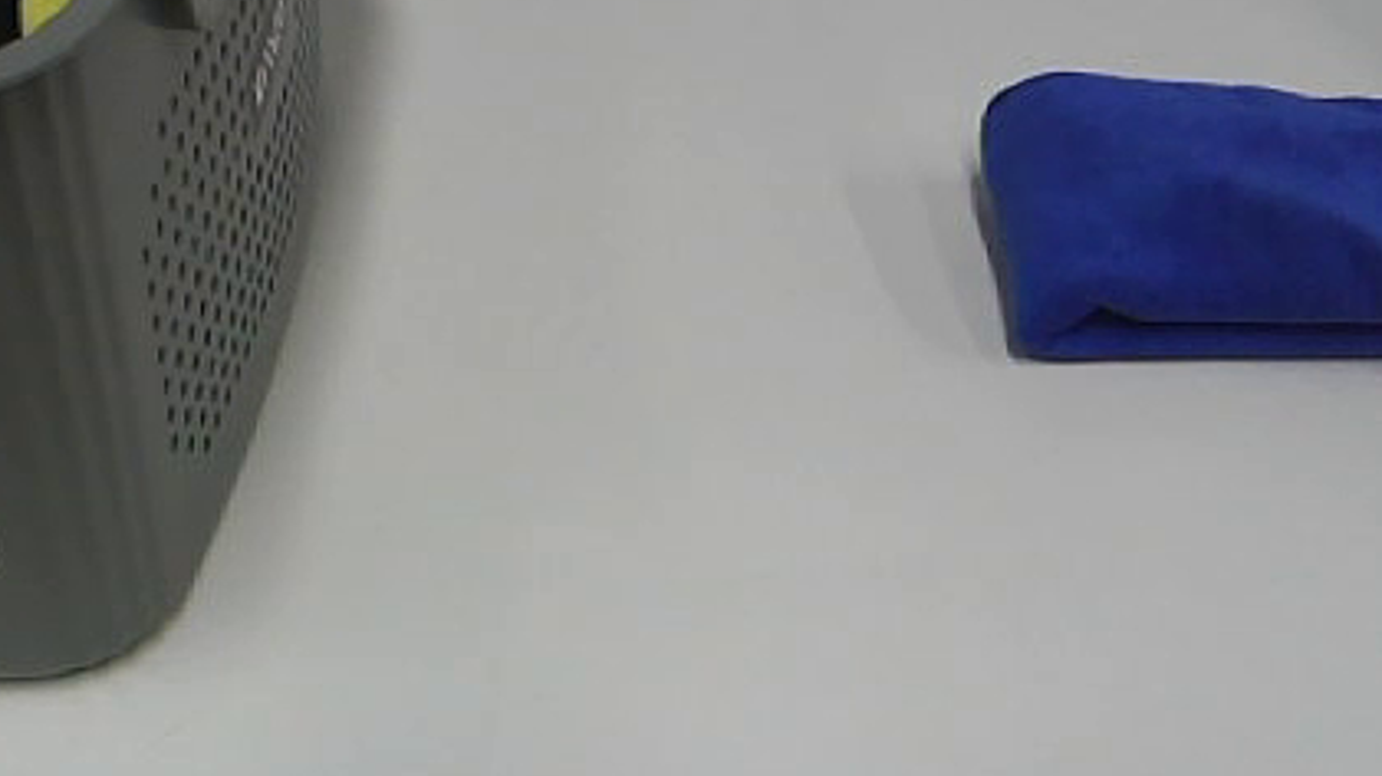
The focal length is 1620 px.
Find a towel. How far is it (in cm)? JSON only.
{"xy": [1179, 221], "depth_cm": 52.1}
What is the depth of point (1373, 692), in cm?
45.2
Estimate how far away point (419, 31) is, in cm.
66.8
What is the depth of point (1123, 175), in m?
0.53
